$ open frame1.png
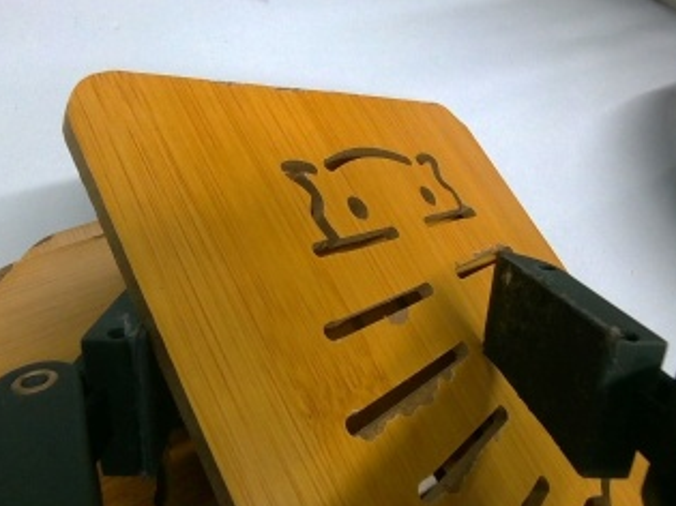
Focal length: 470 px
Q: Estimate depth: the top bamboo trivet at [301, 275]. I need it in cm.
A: 7.6 cm from the camera.
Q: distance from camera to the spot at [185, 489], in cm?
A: Roughly 8.2 cm from the viewpoint.
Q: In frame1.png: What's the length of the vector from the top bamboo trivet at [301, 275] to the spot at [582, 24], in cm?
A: Just about 23.7 cm.
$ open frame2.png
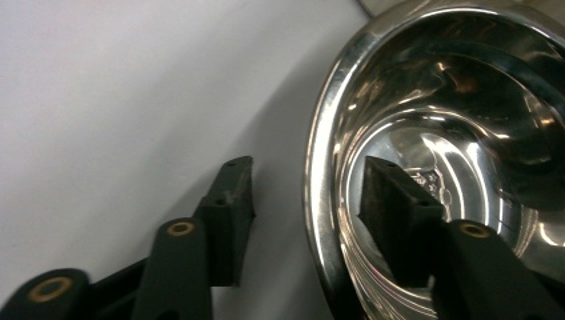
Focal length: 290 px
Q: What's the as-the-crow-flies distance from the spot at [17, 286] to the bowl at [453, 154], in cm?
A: roughly 16.3 cm
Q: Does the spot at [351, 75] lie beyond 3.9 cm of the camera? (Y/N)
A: Y
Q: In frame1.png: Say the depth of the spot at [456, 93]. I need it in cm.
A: Maybe 18.8 cm.
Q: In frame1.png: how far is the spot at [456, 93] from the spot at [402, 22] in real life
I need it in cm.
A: It's about 3.9 cm.
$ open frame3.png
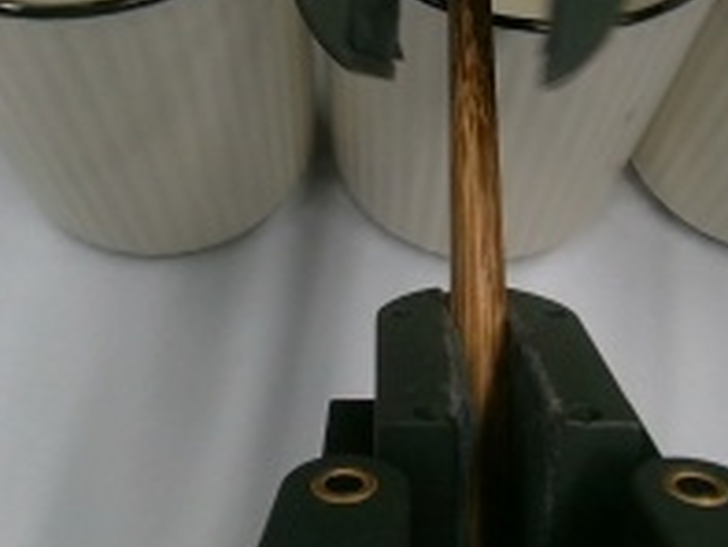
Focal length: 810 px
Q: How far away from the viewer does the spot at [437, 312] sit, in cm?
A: It's 10.2 cm away.
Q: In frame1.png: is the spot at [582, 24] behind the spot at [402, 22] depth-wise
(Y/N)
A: Y
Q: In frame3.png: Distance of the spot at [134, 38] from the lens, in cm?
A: Close to 15.1 cm.
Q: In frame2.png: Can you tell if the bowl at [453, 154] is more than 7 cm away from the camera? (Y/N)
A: Y
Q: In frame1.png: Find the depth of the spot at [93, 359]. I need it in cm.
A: 6.1 cm or so.
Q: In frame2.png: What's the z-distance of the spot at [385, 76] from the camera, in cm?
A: About 9.2 cm.
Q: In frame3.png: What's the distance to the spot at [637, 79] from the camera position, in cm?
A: Close to 16.5 cm.
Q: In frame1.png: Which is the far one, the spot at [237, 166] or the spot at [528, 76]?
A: Farther: the spot at [528, 76]
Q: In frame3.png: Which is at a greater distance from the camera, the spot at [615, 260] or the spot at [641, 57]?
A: It's the spot at [615, 260].
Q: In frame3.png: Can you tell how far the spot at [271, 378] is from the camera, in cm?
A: 21.5 cm or so.
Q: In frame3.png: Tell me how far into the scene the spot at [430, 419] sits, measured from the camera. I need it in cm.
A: Estimated at 7.6 cm.
